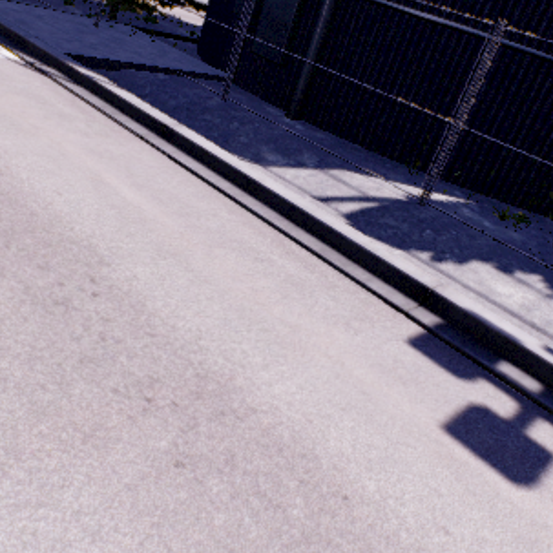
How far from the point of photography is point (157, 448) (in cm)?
369

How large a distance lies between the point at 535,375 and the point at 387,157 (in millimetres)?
7724

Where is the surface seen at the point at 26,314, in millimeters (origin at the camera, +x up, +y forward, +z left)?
(-276, 4399, 1885)

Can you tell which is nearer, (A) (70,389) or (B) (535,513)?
(A) (70,389)

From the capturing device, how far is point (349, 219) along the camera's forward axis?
9.32 metres

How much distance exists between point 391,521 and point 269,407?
112cm

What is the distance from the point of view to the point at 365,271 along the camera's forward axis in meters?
7.00

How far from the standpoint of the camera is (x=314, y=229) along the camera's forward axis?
7523 millimetres

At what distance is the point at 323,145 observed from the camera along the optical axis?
12.0 meters

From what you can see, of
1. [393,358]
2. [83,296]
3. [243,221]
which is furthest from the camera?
[243,221]

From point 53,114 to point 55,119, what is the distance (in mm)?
260

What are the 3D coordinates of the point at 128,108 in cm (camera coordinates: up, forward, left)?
(286, 968, 250)

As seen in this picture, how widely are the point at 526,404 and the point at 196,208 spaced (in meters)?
4.24

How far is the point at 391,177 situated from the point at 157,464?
29.0 feet

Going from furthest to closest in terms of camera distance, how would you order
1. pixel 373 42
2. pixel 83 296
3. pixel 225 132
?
pixel 373 42 > pixel 225 132 > pixel 83 296

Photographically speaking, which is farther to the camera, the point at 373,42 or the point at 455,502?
the point at 373,42

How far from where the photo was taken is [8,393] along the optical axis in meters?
3.68

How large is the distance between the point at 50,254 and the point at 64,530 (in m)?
2.84

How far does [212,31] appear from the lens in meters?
16.4

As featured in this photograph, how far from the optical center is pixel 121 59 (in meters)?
12.6

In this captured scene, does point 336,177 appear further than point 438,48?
No

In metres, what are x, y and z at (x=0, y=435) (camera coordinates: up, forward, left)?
(-0.90, 3.39, 1.59)

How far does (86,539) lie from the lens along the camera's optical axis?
3.02 m
